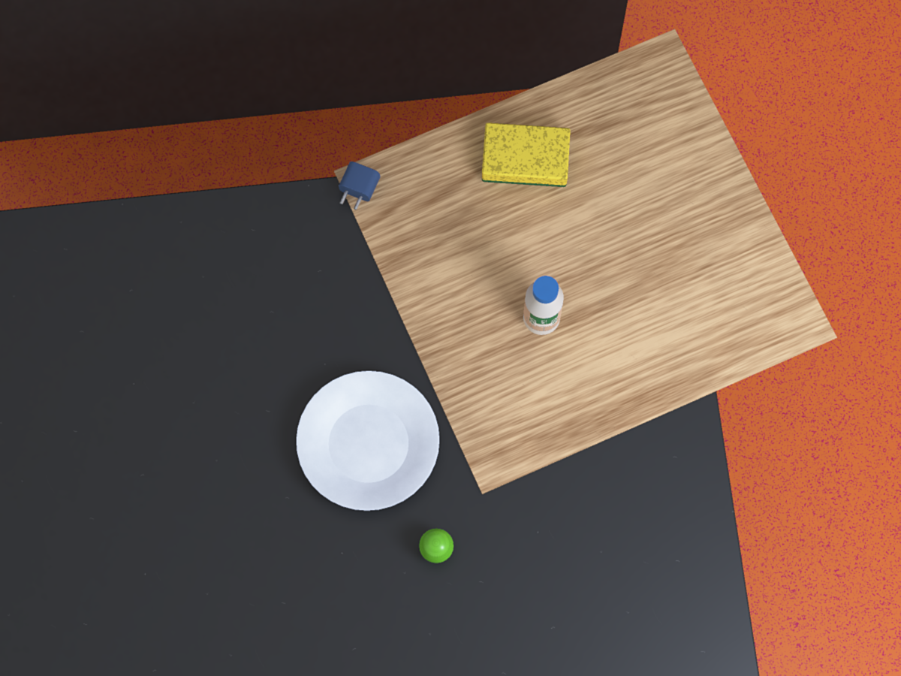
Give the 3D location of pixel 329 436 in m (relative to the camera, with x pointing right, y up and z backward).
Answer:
(-0.145, -0.118, -2.255)

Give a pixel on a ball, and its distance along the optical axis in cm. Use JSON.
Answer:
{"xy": [436, 545], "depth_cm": 218.2}

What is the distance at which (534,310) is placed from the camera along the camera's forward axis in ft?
7.260

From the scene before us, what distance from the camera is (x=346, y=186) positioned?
91.31 inches

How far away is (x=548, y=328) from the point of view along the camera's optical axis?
7.447 ft

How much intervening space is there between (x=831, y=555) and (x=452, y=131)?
93.1 centimetres

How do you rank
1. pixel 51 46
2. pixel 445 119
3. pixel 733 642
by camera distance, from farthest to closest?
pixel 445 119 → pixel 51 46 → pixel 733 642

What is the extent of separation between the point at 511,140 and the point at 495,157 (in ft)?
0.099

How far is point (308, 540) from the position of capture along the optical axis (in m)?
2.224

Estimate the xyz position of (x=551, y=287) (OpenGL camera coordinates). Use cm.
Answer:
(11.7, 5.9, -218.7)

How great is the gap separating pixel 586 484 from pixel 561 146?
1.376ft

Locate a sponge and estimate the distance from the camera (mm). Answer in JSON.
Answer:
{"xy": [525, 155], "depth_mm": 2326}

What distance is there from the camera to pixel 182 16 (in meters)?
2.664

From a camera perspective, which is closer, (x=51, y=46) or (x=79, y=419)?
(x=79, y=419)

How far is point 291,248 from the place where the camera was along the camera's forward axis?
2.326 metres

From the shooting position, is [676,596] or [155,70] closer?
[676,596]

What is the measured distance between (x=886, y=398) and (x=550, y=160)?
843mm

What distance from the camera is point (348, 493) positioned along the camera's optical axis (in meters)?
2.225

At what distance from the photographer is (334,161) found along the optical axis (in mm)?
3003
